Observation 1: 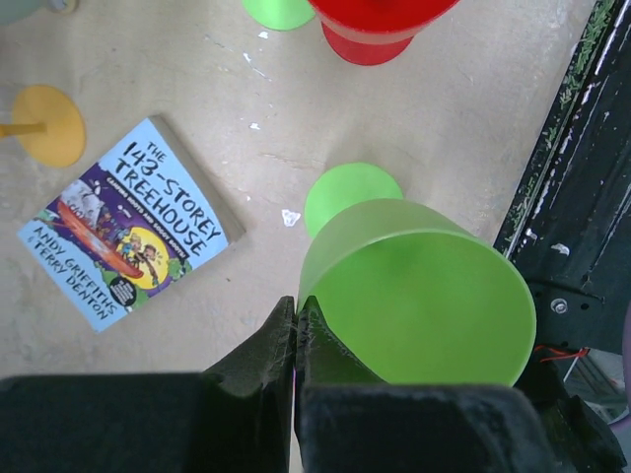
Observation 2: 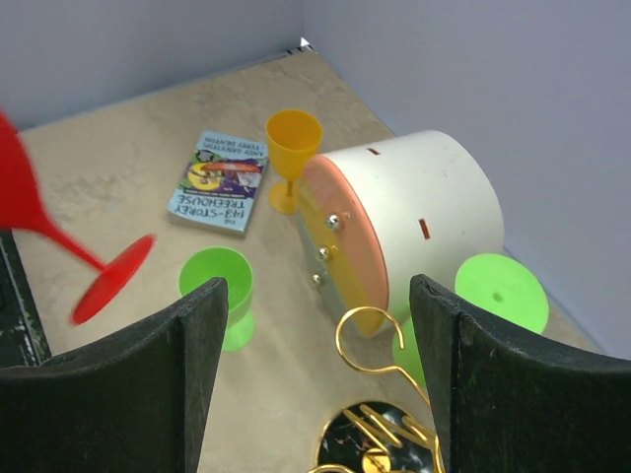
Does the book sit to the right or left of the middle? Left.
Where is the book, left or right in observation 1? Left.
